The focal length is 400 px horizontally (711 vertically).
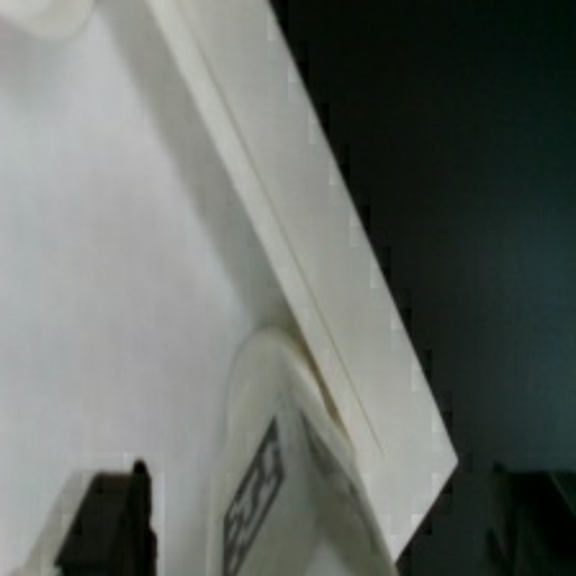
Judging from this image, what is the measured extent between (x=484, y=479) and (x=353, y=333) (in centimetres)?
8.6

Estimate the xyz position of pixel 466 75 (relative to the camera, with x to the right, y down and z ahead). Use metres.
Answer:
(0.067, -0.045, 0.157)

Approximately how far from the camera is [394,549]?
141mm

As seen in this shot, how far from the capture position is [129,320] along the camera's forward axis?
5.68 inches

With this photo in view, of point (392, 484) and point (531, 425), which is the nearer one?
point (392, 484)

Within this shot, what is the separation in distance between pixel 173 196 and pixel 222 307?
0.092ft

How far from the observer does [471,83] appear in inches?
6.22

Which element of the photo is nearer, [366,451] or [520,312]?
[366,451]

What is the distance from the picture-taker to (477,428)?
17.3cm

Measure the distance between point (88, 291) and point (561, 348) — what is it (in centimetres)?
19.0

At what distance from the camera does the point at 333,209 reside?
127 mm

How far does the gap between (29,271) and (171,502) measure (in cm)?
6.7

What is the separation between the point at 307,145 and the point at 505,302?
9.9cm

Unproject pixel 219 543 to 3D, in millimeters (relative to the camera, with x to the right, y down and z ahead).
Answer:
(-16, 33, 92)

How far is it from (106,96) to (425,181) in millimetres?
117

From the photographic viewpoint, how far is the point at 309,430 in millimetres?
95

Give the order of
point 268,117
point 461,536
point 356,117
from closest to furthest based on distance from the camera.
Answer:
point 268,117 → point 356,117 → point 461,536

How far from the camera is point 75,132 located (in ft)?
0.447

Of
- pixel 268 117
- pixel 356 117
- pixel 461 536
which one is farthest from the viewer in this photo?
pixel 461 536

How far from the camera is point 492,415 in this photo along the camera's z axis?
0.568 feet

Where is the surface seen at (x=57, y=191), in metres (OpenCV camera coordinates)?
(-0.079, -0.017, 0.137)

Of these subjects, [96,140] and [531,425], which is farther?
[531,425]

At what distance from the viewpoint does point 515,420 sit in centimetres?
17.5
